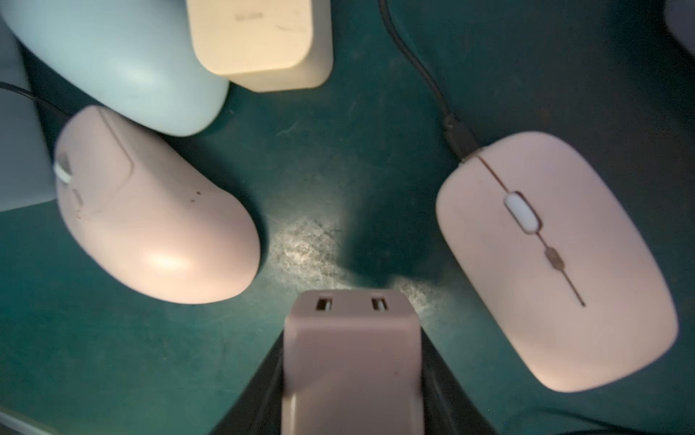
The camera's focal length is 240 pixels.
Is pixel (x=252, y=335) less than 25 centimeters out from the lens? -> Yes.
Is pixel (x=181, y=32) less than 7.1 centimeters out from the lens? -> No.
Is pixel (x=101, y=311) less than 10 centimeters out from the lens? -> No.
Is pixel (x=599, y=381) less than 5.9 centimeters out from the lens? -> No.
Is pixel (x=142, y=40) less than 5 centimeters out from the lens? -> No.
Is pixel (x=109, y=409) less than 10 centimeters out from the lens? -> No.
